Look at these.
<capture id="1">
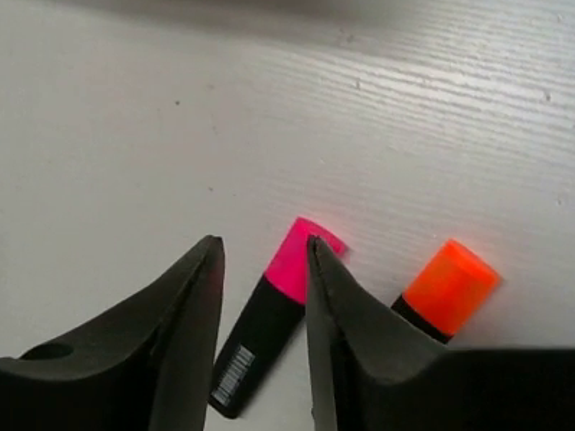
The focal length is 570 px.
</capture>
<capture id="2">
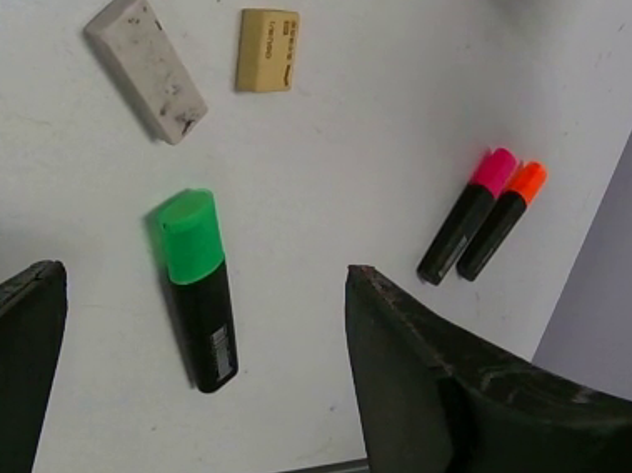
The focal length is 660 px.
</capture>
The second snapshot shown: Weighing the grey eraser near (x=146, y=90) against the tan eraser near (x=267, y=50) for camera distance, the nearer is the grey eraser.
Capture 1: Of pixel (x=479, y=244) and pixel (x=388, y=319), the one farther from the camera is pixel (x=479, y=244).
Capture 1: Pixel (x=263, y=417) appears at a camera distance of 28.5 cm.
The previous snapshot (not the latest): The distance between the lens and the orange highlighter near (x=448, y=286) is 23.3 cm.
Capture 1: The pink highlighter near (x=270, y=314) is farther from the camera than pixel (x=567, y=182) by 3.5 cm.
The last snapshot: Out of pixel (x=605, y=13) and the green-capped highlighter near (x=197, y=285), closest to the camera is the green-capped highlighter near (x=197, y=285).
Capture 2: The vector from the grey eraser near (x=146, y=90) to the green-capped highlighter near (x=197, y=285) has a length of 8.7 cm.
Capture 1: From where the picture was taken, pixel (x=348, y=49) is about 26.1 cm away.
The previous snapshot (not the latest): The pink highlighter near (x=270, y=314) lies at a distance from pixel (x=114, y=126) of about 13.8 cm.
